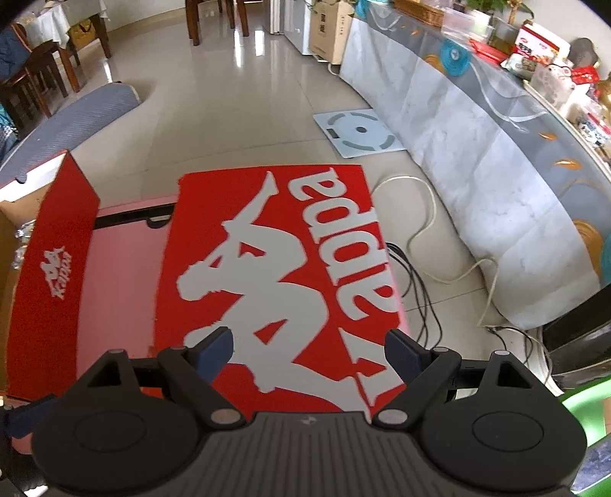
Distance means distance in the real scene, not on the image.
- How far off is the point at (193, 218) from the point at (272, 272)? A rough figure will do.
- About 5 in.
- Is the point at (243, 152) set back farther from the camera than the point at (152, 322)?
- yes
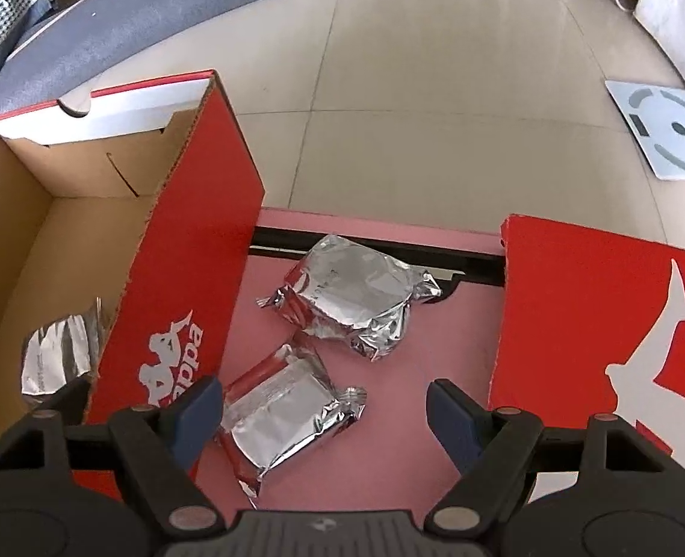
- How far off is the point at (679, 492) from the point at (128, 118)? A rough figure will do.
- About 13 in.
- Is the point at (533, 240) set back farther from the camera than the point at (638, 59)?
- no
